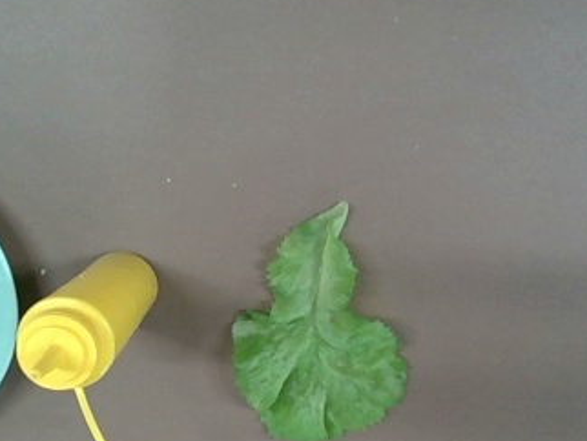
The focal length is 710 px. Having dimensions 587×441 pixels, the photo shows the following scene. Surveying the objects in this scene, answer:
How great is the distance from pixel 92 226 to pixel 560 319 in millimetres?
331

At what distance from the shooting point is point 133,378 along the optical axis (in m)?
0.49

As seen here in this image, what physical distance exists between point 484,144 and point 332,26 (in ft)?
0.41

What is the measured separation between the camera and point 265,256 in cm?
48.1

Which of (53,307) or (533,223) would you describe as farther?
(533,223)

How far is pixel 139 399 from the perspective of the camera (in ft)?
1.62

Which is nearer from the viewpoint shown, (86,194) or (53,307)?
(53,307)

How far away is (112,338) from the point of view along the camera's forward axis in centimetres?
35.1

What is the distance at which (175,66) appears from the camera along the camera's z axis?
462mm

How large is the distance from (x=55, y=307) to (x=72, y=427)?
0.19 m

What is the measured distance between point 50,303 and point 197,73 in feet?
0.61

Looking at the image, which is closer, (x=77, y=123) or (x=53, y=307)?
(x=53, y=307)

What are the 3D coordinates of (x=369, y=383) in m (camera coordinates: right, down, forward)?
(0.053, 0.115, 0.487)

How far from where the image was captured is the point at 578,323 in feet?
1.61

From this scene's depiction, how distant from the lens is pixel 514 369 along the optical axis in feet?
1.63

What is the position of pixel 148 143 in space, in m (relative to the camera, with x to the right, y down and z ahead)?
(-0.093, -0.049, 0.468)

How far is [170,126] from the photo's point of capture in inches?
18.38

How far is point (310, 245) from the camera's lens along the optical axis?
0.47m

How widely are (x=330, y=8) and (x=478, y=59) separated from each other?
100 millimetres

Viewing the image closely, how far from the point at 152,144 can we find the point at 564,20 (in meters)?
0.28

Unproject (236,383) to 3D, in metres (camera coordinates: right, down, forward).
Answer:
(-0.041, 0.116, 0.494)
